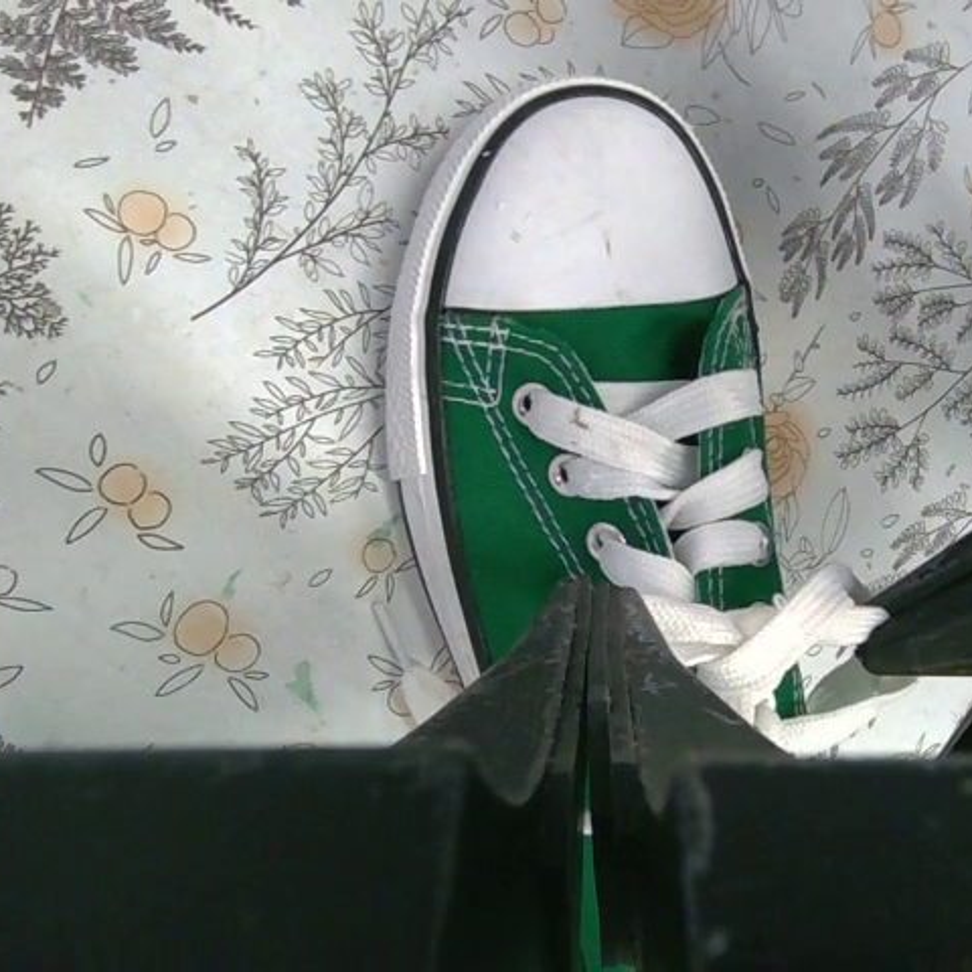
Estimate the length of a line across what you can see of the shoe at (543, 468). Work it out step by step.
Actual size: about 8.6 cm
Edge pixels: (408, 520), (760, 386)
Size in pixels = sqrt((760 - 408)^2 + (520 - 386)^2) = 377 px
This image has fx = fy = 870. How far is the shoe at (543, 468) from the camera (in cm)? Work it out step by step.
Depth = focal length * actual size / size in pixels = 870 * 8.6 / 377 = 19.8 cm
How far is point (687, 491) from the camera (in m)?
0.18
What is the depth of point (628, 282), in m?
0.19
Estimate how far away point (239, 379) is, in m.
0.20
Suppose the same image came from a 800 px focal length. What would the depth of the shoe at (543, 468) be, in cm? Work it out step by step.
Depth = focal length * actual size / size in pixels = 800 * 8.6 / 377 = 18.2 cm
